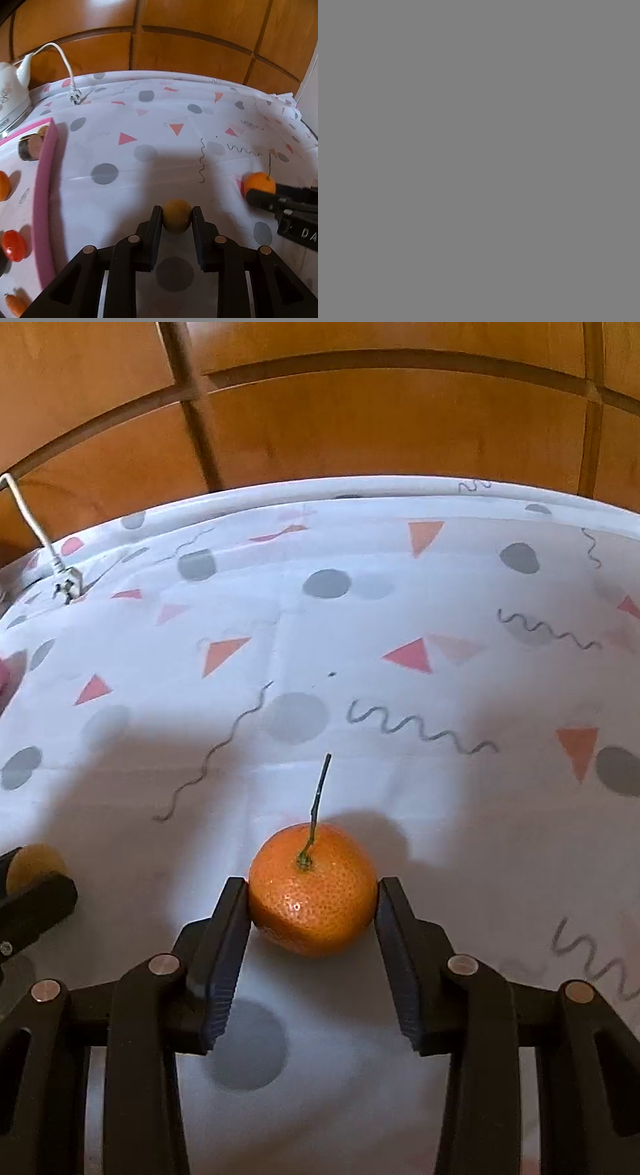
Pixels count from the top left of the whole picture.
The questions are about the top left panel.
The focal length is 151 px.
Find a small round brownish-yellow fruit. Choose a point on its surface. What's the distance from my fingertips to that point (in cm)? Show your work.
Where the fingertips would meet: at (175, 209), depth ≈ 13.1 cm
Small round brownish-yellow fruit: at (177, 216), depth ≈ 10.5 cm
Ahead = object depth − fingertip depth = 10.5 − 13.1 = -2.6 cm
Right of the fingertips ≈ 0.1 cm
Down from the fingertips ≈ -0.2 cm
Distance = √(ahead² + right² + down²) = √((-2.6)² + 0.1² + (-0.2)²) = 2.6 cm
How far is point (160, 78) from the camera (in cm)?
35.3
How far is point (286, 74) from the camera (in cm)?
41.8
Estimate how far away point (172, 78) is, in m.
0.366
